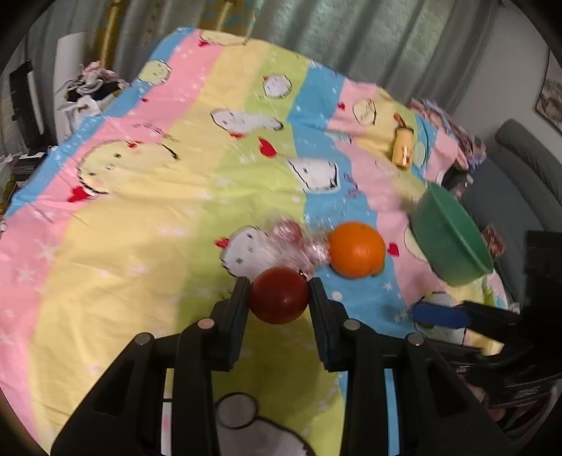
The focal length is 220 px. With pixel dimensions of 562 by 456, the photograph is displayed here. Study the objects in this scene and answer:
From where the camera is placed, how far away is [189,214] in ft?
0.672

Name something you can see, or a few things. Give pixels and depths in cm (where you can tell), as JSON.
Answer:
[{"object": "orange", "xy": [357, 249], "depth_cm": 19.3}, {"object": "yellow bottle", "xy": [403, 147], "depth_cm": 57.6}, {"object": "dark red round fruit", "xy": [279, 300], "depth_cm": 10.2}, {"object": "striped cartoon bedsheet", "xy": [141, 218], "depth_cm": 17.2}, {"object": "grey sofa", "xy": [520, 196]}, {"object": "green bowl", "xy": [451, 239], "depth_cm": 23.6}]

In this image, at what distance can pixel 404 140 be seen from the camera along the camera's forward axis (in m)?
0.573

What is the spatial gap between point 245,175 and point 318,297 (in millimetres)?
212

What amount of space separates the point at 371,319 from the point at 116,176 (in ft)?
1.087

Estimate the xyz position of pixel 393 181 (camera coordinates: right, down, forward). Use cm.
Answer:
(27.3, -11.6, 46.8)

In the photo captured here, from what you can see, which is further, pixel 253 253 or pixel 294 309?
pixel 253 253

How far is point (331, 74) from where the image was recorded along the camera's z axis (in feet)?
1.716

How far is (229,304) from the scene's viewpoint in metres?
0.093

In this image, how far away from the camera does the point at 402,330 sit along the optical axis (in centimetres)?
18.9

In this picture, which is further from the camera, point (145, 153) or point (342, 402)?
point (145, 153)

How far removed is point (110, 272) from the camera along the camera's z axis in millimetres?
130

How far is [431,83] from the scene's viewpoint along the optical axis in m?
0.899

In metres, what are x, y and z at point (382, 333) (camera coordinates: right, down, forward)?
(0.101, 0.104, 0.180)

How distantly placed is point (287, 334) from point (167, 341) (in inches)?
4.02

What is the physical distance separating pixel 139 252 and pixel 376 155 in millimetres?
654

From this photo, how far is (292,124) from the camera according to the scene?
520 millimetres
